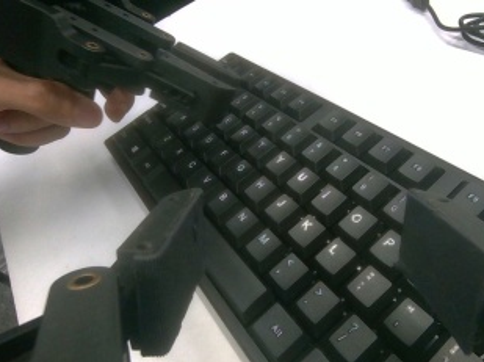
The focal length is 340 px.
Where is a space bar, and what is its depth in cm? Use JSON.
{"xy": [246, 293], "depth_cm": 15.0}
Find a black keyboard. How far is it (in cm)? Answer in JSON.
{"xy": [306, 176], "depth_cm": 17.9}
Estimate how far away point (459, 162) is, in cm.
18.6
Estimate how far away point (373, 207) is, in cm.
15.9
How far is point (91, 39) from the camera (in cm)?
15.4
